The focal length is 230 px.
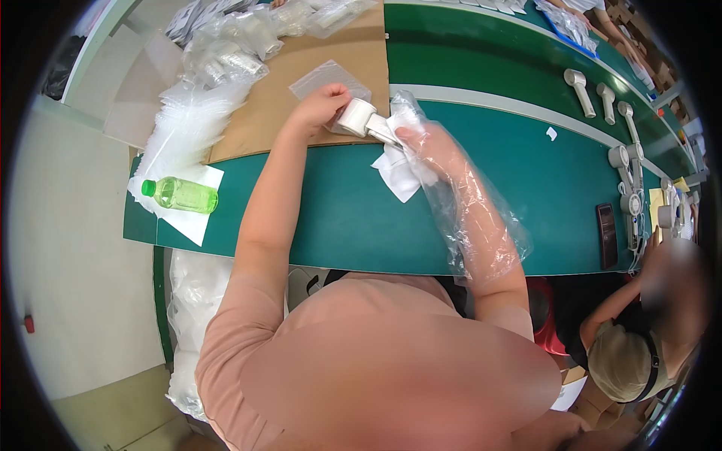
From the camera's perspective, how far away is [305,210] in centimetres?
45.4

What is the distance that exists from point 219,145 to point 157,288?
1.594 metres

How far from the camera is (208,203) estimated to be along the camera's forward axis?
1.463 feet

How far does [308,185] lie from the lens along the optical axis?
454mm

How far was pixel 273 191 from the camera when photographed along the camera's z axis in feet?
1.079

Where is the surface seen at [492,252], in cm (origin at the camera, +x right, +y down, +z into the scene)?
(19.4, 2.8, 30.4)

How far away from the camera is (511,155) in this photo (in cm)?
37.6

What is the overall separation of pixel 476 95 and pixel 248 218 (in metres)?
0.499

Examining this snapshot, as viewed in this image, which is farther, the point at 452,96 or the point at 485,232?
the point at 452,96

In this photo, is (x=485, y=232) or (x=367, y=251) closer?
(x=485, y=232)

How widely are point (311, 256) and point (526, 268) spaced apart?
0.423 meters

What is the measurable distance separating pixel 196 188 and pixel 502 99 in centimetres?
69.1

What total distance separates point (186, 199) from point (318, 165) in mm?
289

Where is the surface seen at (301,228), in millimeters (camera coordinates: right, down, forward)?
(-121, -12, 450)

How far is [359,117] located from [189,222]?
48.8 cm

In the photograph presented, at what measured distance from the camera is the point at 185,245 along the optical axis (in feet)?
1.615

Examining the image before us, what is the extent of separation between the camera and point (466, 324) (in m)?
0.259

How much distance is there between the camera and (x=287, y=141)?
32.5 cm

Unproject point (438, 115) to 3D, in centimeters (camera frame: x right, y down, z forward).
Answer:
(14.9, -22.9, 38.9)

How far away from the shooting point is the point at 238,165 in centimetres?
46.4
